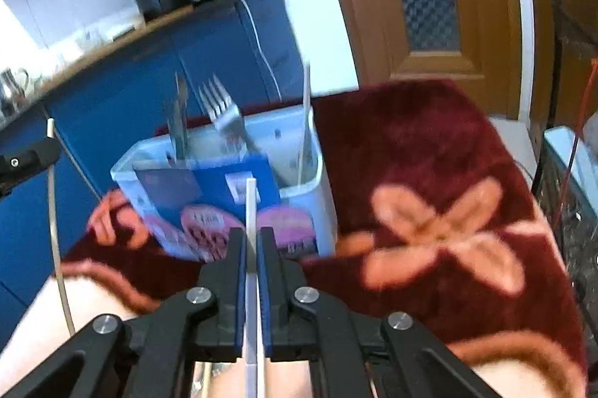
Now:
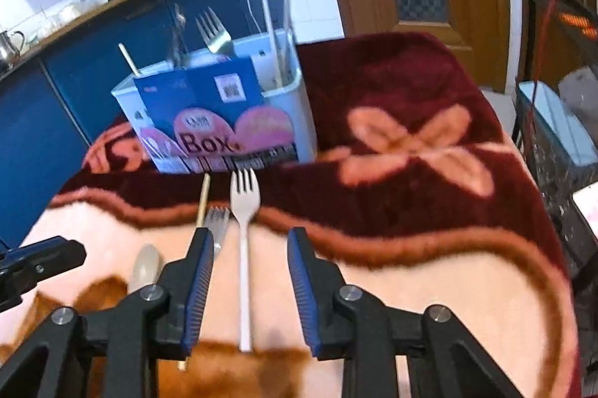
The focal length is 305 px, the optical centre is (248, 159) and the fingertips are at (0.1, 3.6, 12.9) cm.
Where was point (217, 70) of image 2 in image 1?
[228, 169]
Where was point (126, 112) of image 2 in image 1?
[127, 195]
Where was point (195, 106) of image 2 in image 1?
[203, 203]
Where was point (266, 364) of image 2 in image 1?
out of view
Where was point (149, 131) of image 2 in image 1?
[154, 218]
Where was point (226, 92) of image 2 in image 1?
[239, 192]
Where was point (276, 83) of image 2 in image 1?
[294, 169]
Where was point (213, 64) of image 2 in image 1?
[223, 165]
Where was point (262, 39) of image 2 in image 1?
[277, 120]
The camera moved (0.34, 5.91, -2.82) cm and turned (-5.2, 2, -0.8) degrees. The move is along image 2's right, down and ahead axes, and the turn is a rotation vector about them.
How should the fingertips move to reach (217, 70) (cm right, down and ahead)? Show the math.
Match in image 1: (228, 169)
Lens distortion: small
With the camera's turn undone = (228, 169) rotated by (5.2, -2, 0.8) degrees = (217, 141)
Parallax in y = 141 - 70 = 71 px
Pixels from centre = 141 - 159 = -18 px
Depth = (focal length * move down - pixels from centre * move ahead) / parallax = (305 * 5.91 - (-18) * (-2.82)) / 71 = (1802.55 - 50.76) / 71 = 1751.79 / 71 = 24.7 cm
Right of the camera ~ -2.5 cm
Down from the camera ~ -7.4 cm
From the fingertips = (right, down, depth) - fingertips = (-2.5, -7.4, 24.7) - (0.1, 3.6, 12.9) = (-2.6, -11.0, 11.8) cm
Between the fingers? no
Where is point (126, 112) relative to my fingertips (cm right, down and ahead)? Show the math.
Match in image 1: (127, 195)
Lens distortion: too large to triangulate
Depth by eye ~ 30.8 cm
Right of the camera ~ -13.2 cm
Down from the camera ~ -5.0 cm
From the fingertips = (right, down, depth) - fingertips = (-13.2, -5.0, 30.8) - (0.1, 3.6, 12.9) = (-13.3, -8.6, 17.9) cm
Between the fingers? no
